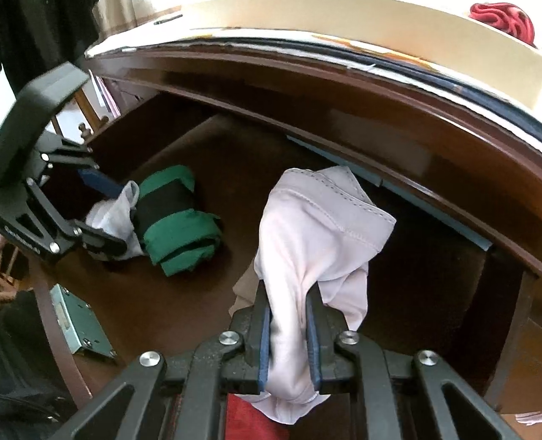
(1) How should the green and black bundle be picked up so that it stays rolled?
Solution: Grip it gently around its middle and lift it slowly so it doesn't unroll.
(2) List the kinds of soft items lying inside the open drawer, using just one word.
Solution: Fabrics
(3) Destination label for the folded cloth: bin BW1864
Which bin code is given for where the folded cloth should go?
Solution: The folded cloth should go to bin BW1864.
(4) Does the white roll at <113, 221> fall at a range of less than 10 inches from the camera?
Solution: Yes
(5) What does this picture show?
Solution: Black robotic grippers are handling pieces of cloth in an open dark brown wooden drawer.
